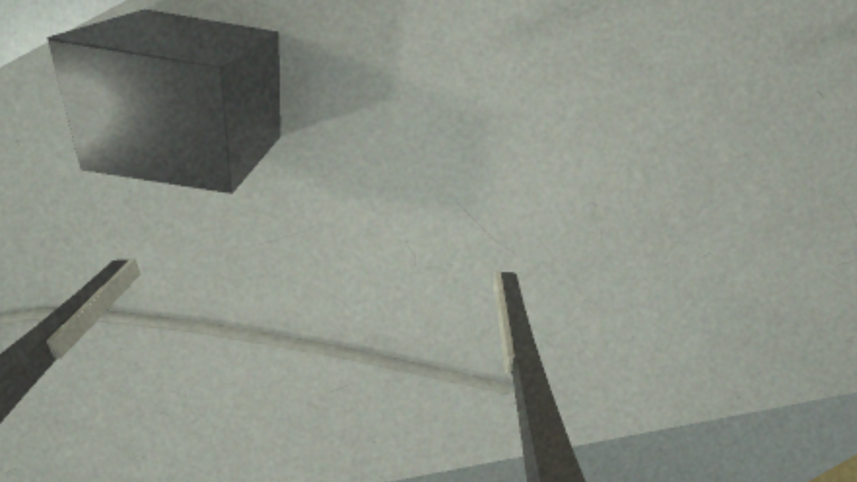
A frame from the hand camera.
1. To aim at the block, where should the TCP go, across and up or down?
Left by 5.4cm; up by 3.2cm
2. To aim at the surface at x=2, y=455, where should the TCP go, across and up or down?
Left by 29.0cm; down by 25.4cm
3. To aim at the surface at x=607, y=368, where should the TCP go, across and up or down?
Right by 12.6cm; down by 13.7cm
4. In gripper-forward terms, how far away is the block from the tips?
4.8cm
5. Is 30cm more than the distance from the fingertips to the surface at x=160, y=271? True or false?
True
